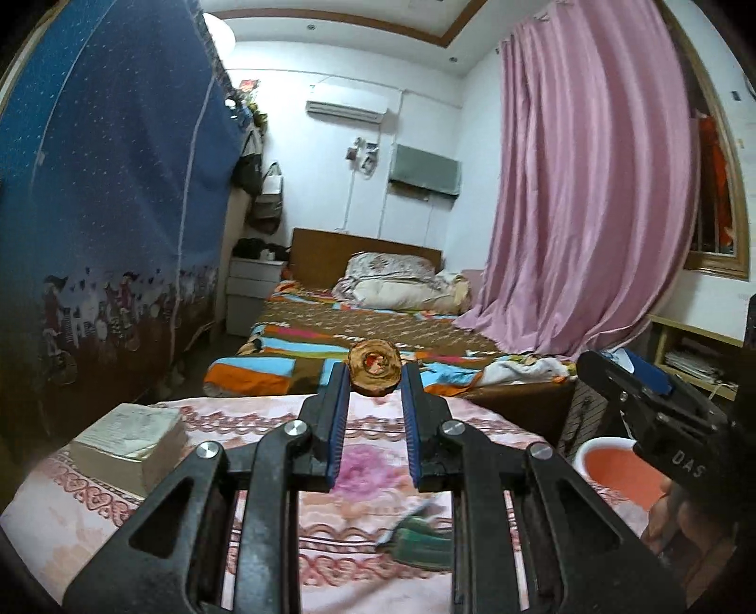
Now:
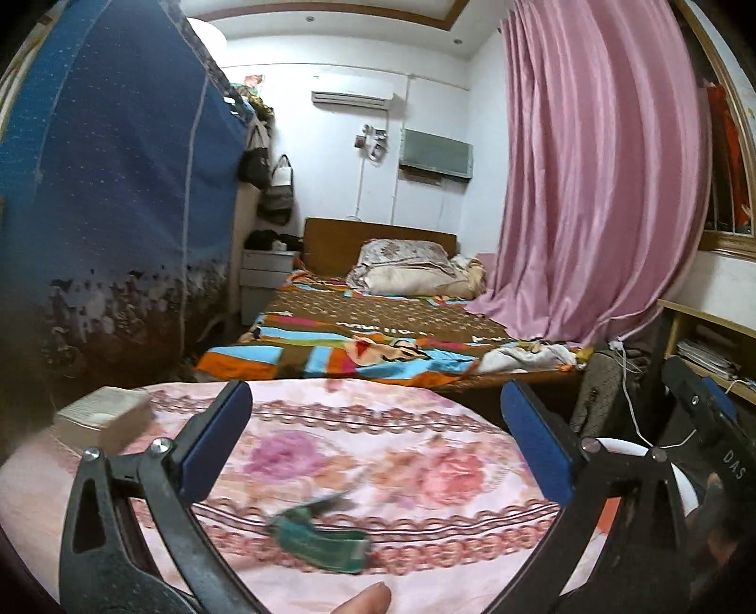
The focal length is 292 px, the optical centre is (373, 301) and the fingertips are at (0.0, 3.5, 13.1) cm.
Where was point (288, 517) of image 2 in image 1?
[409, 527]
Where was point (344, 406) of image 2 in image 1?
[398, 417]
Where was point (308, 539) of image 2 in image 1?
[432, 544]
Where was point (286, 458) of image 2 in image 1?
[358, 473]
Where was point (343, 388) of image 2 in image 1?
[390, 399]
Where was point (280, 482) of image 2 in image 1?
[367, 497]
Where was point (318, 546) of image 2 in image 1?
[439, 549]
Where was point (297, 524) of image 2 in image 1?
[419, 532]
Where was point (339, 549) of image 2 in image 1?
[450, 548]
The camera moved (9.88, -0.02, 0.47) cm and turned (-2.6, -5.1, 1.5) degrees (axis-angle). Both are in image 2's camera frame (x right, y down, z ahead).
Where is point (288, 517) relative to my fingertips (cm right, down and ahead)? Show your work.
In image 1: (409, 527)
Lens distortion: too large to triangulate
Estimated depth ≈ 14.9 cm
Right of the camera ≈ -5.6 cm
Down from the camera ≈ 14.5 cm
Offset = (right, down, depth) − fingertips = (-5.6, 14.5, 14.9) − (0.0, 3.5, 13.1) = (-5.6, 11.0, 1.8) cm
Between the fingers? no
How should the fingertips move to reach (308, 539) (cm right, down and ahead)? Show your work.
In image 1: (432, 544)
Lens distortion: too large to triangulate
Estimated depth ≈ 14.1 cm
Right of the camera ≈ -4.3 cm
Down from the camera ≈ 15.8 cm
Offset = (right, down, depth) − fingertips = (-4.3, 15.8, 14.1) − (0.0, 3.5, 13.1) = (-4.3, 12.3, 1.0) cm
Between the fingers? no
